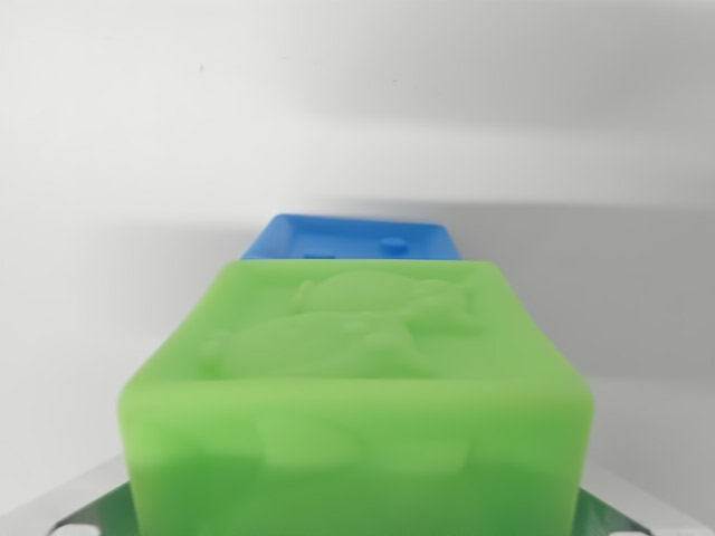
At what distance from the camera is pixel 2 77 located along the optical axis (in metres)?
0.165

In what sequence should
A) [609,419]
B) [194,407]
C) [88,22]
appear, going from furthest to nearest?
[609,419] → [88,22] → [194,407]

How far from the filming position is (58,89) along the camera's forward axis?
0.166m

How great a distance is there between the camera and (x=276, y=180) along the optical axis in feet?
0.567

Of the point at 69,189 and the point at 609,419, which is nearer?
the point at 69,189

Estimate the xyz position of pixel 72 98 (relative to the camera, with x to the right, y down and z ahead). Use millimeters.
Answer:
(-86, -50, 167)

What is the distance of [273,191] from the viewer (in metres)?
0.174

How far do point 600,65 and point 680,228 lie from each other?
0.186 ft

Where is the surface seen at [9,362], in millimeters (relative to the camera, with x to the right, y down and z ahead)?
(-118, 31, 189)

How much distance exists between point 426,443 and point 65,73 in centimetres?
15.5

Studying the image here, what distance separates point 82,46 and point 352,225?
9.2 cm

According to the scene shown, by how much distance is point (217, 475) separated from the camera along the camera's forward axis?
0.072 meters

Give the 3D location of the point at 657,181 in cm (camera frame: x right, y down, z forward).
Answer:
(8.8, -2.7, 17.3)

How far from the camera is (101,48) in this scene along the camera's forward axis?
16.3 cm

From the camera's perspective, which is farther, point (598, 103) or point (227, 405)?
point (598, 103)

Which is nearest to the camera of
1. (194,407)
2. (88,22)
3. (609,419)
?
(194,407)

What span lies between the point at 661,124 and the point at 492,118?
5.0cm

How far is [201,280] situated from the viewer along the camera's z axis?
181mm

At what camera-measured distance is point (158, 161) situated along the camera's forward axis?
17.2 centimetres

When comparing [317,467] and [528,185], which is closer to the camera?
[317,467]

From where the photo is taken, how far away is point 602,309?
0.184m

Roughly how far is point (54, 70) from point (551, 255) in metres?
0.159
